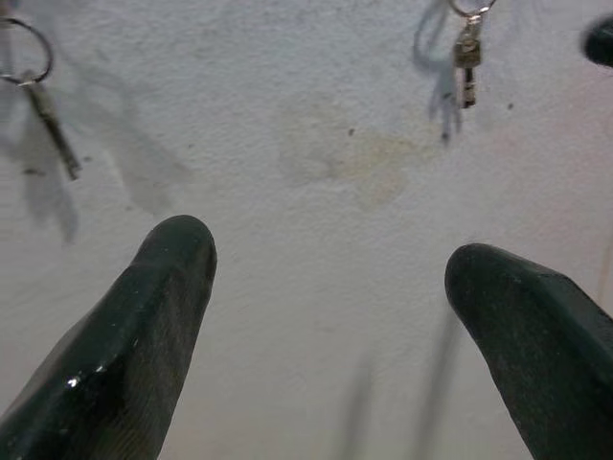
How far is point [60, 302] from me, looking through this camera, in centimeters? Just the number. 23
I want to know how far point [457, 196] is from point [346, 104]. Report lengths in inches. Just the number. 4
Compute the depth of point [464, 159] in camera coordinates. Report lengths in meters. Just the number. 0.26
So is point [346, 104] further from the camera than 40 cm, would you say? Nope
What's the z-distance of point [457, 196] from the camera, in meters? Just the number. 0.27
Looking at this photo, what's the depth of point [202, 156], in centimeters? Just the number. 21
